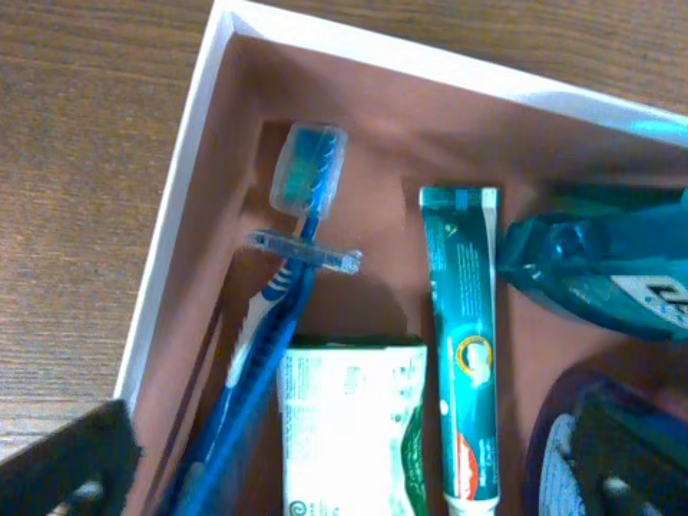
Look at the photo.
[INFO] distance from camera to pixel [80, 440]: 7.8cm
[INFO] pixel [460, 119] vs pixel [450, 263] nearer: pixel [460, 119]
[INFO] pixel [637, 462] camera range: 7.2cm
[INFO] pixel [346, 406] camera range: 16.5cm
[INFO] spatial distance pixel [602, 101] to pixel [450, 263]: 8.9cm
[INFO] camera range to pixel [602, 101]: 10.8cm
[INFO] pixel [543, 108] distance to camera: 11.6cm
